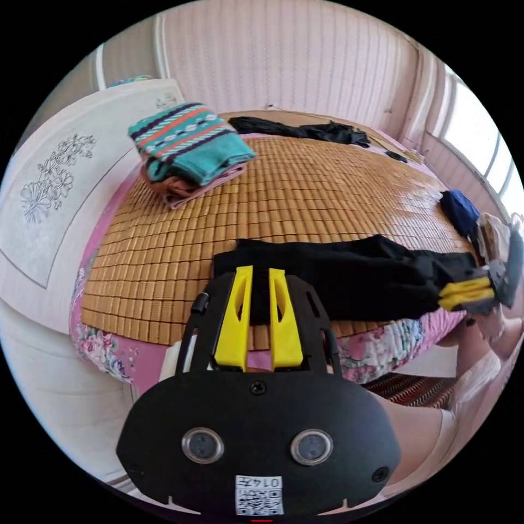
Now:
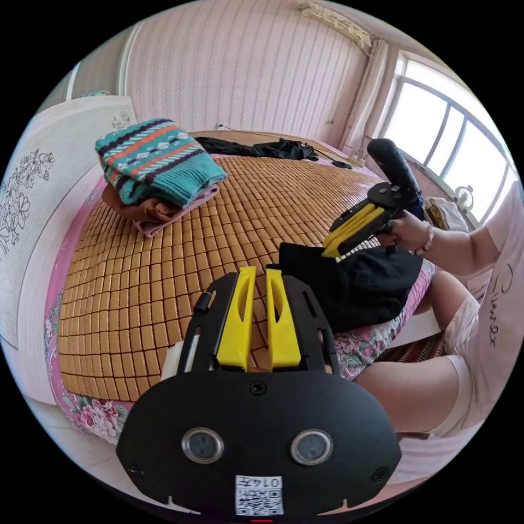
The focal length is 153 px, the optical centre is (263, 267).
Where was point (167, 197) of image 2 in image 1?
[188, 175]
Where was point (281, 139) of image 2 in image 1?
[331, 122]
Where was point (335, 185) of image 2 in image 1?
[381, 176]
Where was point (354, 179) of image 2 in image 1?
[407, 174]
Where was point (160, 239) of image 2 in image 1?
[182, 211]
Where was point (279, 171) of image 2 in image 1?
[318, 153]
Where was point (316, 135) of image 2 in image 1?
[374, 122]
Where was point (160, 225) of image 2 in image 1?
[183, 199]
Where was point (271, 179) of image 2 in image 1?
[305, 160]
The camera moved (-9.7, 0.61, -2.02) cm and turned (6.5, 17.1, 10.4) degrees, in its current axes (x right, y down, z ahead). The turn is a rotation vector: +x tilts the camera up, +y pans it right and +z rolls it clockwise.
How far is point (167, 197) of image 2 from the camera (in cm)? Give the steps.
Same point in image 1: (188, 175)
Lens distortion: too large to triangulate
Depth: about 28.3 cm
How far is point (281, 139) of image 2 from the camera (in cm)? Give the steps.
Same point in image 1: (331, 122)
Lens distortion: too large to triangulate
Depth: about 100.8 cm
